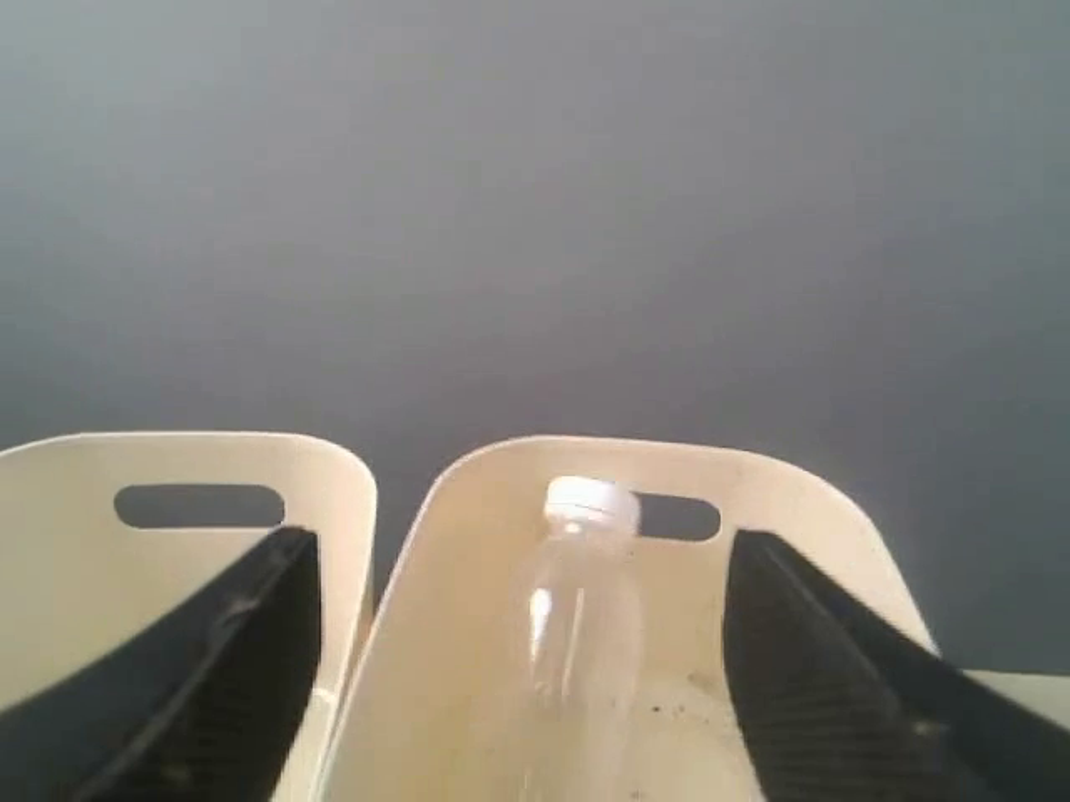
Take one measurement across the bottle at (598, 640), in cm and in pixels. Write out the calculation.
True span: about 5.4 cm
Edge pixels: (530, 638), (641, 642)
Span in the image = sqrt((641 - 530)^2 + (642 - 638)^2) = 111 px
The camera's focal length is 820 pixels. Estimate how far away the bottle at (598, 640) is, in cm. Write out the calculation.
Depth = focal length * true span / span in the image = 820 * 5.4 / 111 = 39.9 cm
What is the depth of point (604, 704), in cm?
40.0
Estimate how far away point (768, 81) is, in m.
0.568
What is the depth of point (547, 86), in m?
0.577
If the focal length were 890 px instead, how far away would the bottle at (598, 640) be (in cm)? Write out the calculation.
Depth = focal length * true span / span in the image = 890 * 5.4 / 111 = 43.3 cm
